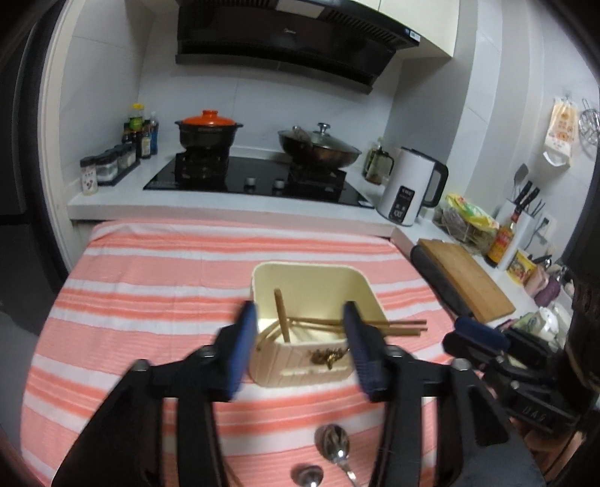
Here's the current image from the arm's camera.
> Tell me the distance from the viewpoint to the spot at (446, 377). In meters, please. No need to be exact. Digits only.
0.07
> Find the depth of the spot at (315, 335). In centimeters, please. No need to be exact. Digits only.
37
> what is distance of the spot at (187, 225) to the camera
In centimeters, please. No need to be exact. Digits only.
51
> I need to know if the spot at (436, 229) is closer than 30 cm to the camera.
No
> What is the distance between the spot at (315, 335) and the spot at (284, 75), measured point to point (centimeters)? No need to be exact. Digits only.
105
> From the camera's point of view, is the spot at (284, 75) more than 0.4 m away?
Yes
